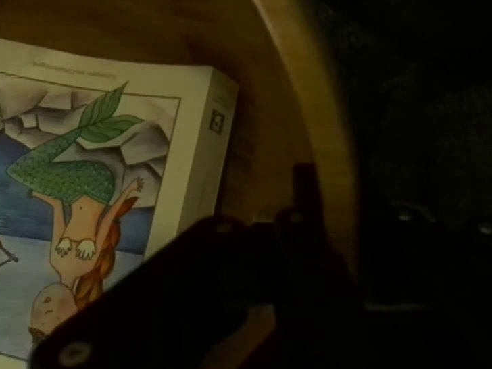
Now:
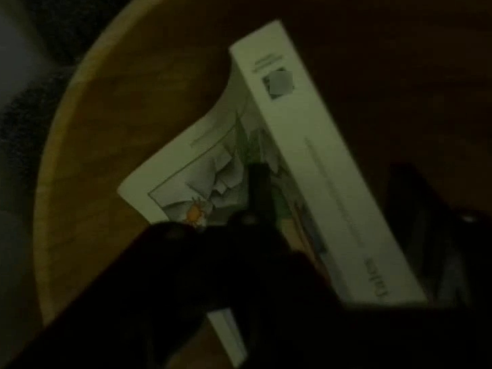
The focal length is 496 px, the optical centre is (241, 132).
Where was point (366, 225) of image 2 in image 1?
moved
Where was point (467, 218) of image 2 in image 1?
on the gripper
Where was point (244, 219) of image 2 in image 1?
on the gripper
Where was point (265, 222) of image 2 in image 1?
on the gripper
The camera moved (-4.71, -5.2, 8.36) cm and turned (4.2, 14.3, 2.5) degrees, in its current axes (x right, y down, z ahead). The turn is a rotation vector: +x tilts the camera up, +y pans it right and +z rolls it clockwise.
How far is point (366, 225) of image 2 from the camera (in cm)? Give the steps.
In image 1: it moved, so can't triangulate
Depth by eye ≈ 14.6 cm
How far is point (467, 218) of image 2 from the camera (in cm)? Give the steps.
In image 1: it moves with the camera, so can't triangulate
Depth by eye ≈ 12.7 cm
